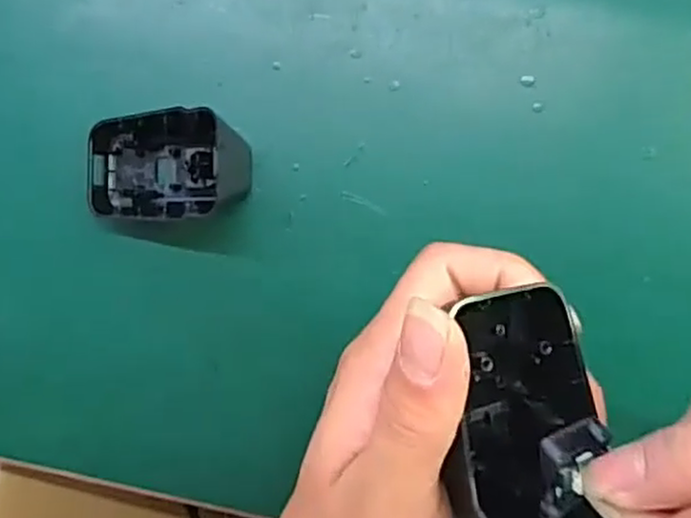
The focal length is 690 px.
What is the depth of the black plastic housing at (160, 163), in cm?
29.6
